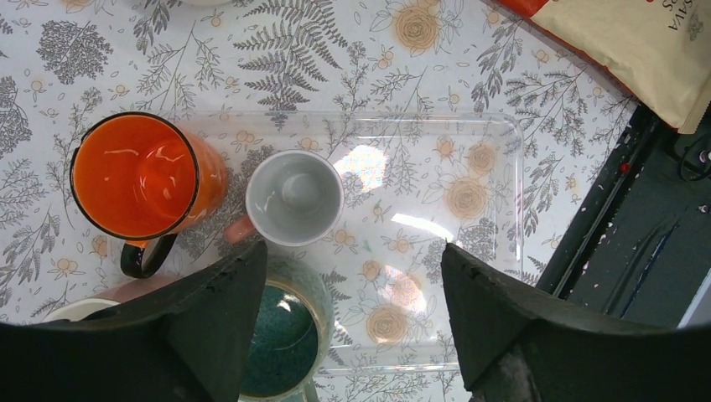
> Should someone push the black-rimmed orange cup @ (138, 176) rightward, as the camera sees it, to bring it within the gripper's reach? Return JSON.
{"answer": "yes"}
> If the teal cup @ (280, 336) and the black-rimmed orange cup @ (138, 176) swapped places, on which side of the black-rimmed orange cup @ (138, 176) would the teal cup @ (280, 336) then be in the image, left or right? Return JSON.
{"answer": "left"}
